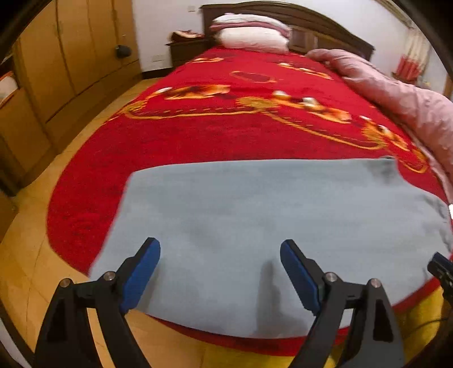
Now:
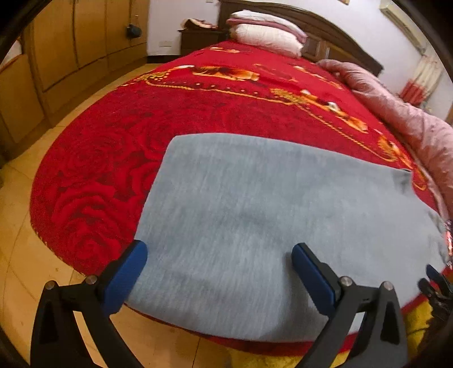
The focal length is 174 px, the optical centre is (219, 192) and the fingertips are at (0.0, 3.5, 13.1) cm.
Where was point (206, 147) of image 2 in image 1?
[156, 179]
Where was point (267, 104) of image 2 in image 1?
[228, 119]
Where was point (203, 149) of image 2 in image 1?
[153, 181]
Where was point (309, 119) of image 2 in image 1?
[271, 125]
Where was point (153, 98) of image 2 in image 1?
[130, 133]
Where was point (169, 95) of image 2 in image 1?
[143, 127]
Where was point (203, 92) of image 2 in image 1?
[169, 119]
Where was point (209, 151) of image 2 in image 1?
[159, 182]
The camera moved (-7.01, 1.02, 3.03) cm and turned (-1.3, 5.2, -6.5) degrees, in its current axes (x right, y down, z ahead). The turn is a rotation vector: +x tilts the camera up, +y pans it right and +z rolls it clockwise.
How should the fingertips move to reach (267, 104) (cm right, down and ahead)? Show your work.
In image 1: (228, 119)
Lens distortion: too large to triangulate
Depth ≈ 23.6 cm
Right of the camera ≈ 7.5 cm
Down from the camera ≈ -13.7 cm
From the fingertips = (right, down, depth) − fingertips = (7.5, -13.7, 23.6) − (0.0, 3.5, 13.1) = (7.5, -17.2, 10.5) cm
Between the fingers? no
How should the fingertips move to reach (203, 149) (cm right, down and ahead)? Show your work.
In image 1: (153, 181)
Lens distortion: small
With the camera's turn undone = (153, 181) rotated by (1.3, -5.2, 6.5) degrees = (136, 168)
Disparity in x = 136 − 203 = -67 px
Pixels from centre = 136 − 219 = -83 px
Depth = (focal length × move right − pixels from centre × move ahead) ÷ disparity = (174 × (-7.01) − (-83) × 3.03) ÷ (-67) = (-1219.74 − (-251.49)) ÷ (-67) = -968.25 ÷ (-67) = 14.5 cm
Right of the camera ≈ -1.4 cm
Down from the camera ≈ -3.8 cm
From the fingertips = (right, down, depth) − fingertips = (-1.4, -3.8, 14.5) − (0.0, 3.5, 13.1) = (-1.4, -7.3, 1.4) cm
Between the fingers? no
